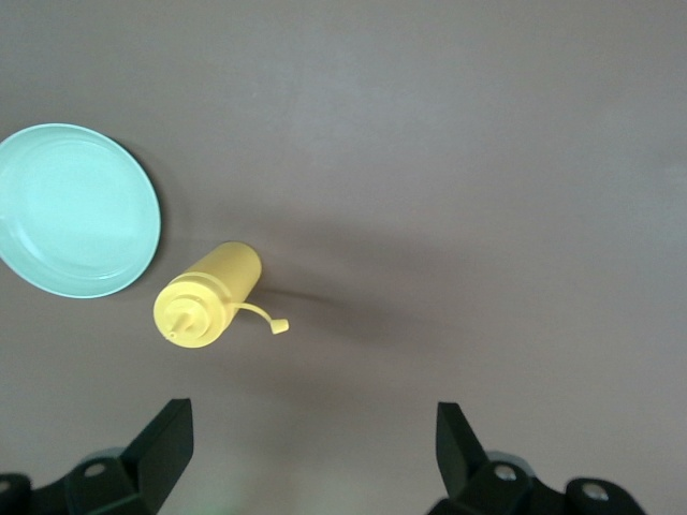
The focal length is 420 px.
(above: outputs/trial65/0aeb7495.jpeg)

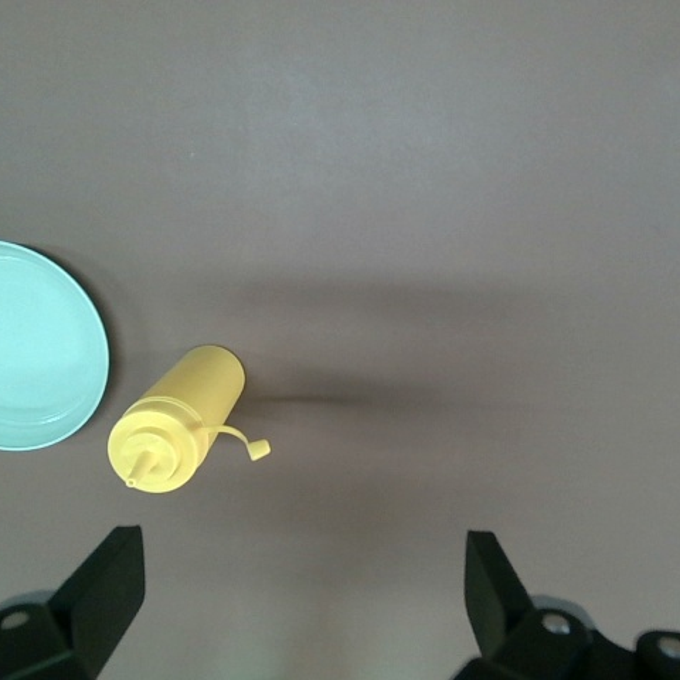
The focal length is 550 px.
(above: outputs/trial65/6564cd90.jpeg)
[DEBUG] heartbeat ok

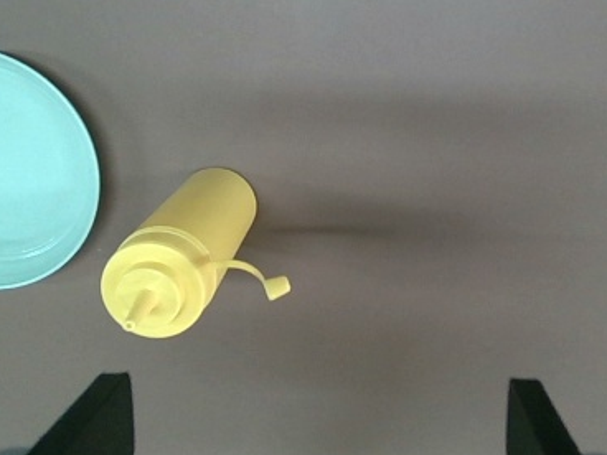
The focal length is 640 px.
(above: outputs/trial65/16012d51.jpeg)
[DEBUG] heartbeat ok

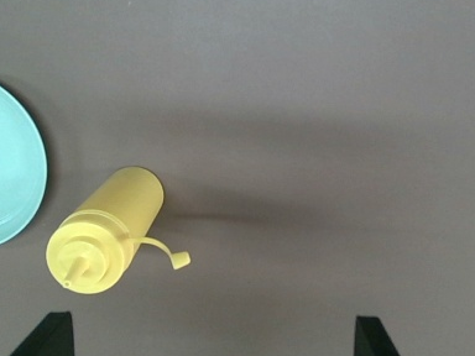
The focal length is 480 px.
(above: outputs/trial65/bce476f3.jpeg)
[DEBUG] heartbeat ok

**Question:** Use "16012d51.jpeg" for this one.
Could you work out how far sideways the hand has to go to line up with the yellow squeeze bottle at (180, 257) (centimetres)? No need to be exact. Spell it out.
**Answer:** left by nine centimetres

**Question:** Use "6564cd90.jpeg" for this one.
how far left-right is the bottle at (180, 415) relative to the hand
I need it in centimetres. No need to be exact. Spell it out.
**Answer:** left by ten centimetres

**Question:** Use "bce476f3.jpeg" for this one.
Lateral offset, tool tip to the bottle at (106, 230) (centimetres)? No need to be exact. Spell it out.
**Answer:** left by ten centimetres

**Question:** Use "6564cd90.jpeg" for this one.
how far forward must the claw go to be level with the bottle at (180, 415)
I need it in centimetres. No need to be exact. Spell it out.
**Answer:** twenty-one centimetres

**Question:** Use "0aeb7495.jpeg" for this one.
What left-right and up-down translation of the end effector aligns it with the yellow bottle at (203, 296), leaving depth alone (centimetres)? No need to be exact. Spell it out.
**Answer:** left by eleven centimetres, up by one centimetre

